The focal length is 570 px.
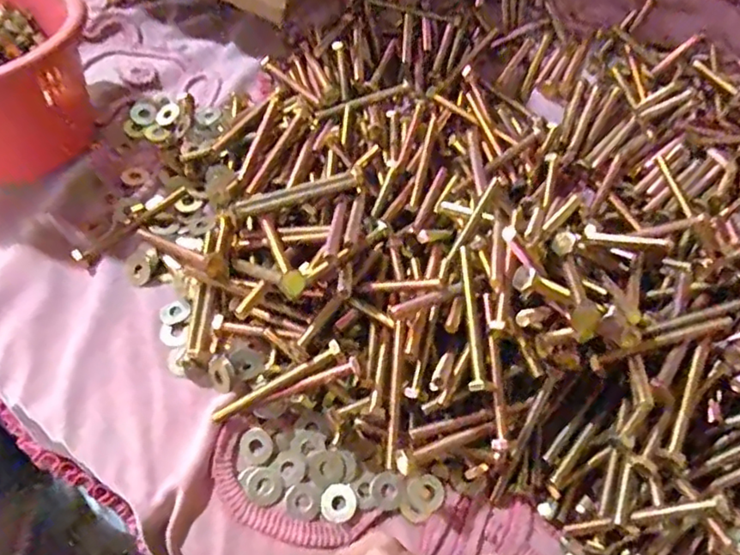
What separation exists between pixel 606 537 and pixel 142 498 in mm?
323

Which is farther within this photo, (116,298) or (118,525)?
(118,525)

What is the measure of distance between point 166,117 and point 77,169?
0.098 meters

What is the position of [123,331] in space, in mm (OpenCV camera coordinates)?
(-197, 43, 460)

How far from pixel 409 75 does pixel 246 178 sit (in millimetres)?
215

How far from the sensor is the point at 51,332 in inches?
17.91

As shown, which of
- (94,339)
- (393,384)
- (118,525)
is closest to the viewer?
(393,384)

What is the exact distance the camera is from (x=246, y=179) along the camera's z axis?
49.0 cm

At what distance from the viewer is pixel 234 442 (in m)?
0.414

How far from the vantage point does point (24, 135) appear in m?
0.524

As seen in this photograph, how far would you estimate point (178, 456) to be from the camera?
0.411m

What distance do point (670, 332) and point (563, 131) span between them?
0.766 feet

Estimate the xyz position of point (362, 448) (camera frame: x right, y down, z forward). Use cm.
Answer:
(-0.5, 12.3, 41.4)

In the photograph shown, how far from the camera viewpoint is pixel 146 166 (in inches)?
21.52

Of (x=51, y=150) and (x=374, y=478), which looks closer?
(x=374, y=478)

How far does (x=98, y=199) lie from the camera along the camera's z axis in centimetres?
51.5

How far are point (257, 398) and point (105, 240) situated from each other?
0.673ft

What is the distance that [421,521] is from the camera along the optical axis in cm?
39.9

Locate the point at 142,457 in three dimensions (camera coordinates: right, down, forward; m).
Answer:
(-0.165, 0.131, 0.417)

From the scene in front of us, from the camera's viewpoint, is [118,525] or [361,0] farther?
[118,525]

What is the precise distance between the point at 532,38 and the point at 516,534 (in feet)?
1.714

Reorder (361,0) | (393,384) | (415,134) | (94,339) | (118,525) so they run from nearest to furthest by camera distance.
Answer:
(393,384), (94,339), (415,134), (361,0), (118,525)

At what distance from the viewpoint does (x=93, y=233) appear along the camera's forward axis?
49.7 centimetres
